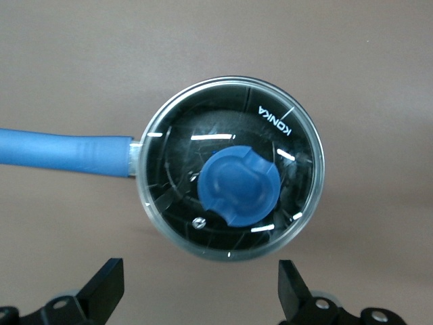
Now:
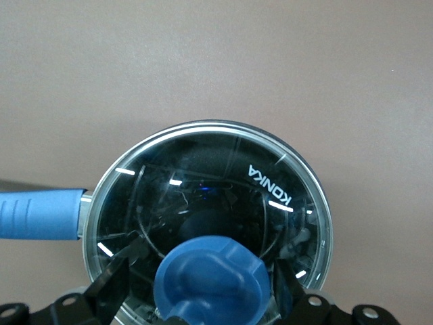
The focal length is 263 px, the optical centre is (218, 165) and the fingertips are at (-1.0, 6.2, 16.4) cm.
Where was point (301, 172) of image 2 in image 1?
[300, 115]
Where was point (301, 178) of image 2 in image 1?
[300, 120]
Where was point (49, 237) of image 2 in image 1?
[108, 173]
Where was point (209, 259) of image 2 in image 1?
[236, 165]
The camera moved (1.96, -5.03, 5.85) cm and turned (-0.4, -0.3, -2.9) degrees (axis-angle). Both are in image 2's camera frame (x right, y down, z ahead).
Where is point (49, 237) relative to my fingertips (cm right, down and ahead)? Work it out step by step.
Same point in image 1: (108, 173)
Lens distortion: small
Corrected for the turn = (108, 173) rotated by (0.4, 0.3, 2.9) degrees = (109, 166)
Shift in y = 166 - 237 = -71 px
Pixels from centre = 166 - 165 = 1 px
Depth = (focal length * move down - pixels from centre * move ahead) / shift = (263 * (-5.03) - 1 * 5.85) / (-71) = (-1322.89 - 5.85) / (-71) = -1328.74 / (-71) = 18.7 cm
Right of the camera ~ -12.2 cm
Down from the camera ~ 5.2 cm
Offset = (right, down, depth) - fingertips = (-12.2, 5.2, 18.7) - (-1.0, 6.2, 16.4) = (-11.2, -1.0, 2.3) cm
Between the fingers? no
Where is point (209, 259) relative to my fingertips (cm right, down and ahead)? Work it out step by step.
Same point in image 1: (236, 165)
Lens distortion: small
Corrected for the turn = (236, 165) rotated by (0.4, 0.3, 2.9) degrees = (237, 164)
Shift in y = 164 - 259 = -95 px
Pixels from centre = 164 - 165 = -1 px
Depth = (focal length * move down - pixels from centre * move ahead) / shift = (263 * (-5.03) - (-1) * 5.85) / (-95) = (-1322.89 - (-5.85)) / (-95) = -1317.04 / (-95) = 13.9 cm
Right of the camera = (x - centre x) * depth / focal length = (209 - 218) * 13.9 / 263 = -0.5 cm
Down from the camera = (y - centre y) * depth / focal length = (259 - 165) * 13.9 / 263 = 5.0 cm
Offset = (right, down, depth) - fingertips = (-0.5, 5.0, 13.9) - (-1.0, 6.2, 16.4) = (0.5, -1.2, -2.5) cm
Between the fingers? maybe
